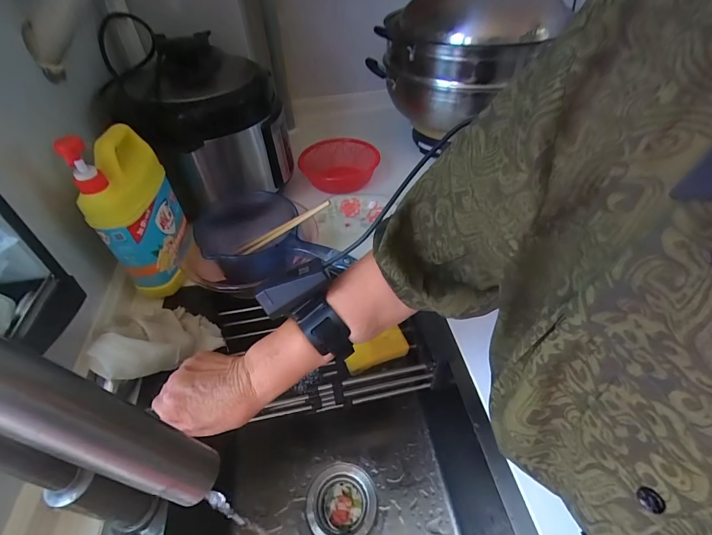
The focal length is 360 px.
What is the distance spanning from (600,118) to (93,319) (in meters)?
0.61

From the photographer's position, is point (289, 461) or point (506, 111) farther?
point (289, 461)

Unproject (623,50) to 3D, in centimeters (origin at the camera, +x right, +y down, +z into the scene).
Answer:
(13.1, -10.6, 17.3)

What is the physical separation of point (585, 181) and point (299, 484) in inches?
22.53

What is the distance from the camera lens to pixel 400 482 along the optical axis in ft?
1.84

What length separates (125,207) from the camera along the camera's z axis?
18.57 inches

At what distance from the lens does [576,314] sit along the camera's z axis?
194 millimetres

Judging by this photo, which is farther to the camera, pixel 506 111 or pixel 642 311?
pixel 506 111

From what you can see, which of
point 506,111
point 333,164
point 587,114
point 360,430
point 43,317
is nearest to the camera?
point 587,114

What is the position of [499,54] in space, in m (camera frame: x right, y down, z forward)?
(0.253, -0.375, 0.625)

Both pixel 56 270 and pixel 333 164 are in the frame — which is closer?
pixel 56 270

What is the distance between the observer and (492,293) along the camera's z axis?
31.7 centimetres

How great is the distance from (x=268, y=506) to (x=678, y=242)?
24.51 inches

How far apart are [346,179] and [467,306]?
0.50 meters

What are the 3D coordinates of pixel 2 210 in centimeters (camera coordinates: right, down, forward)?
(-34.5, -5.5, 34.7)

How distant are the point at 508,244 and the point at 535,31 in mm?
558

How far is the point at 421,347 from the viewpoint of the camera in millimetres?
580

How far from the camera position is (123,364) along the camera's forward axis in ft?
1.37

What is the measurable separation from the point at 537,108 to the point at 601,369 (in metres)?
0.15

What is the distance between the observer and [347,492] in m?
0.58

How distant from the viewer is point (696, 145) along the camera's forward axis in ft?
0.52

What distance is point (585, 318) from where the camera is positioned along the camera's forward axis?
189 mm

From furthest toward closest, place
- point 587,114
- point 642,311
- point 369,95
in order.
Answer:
point 369,95, point 587,114, point 642,311
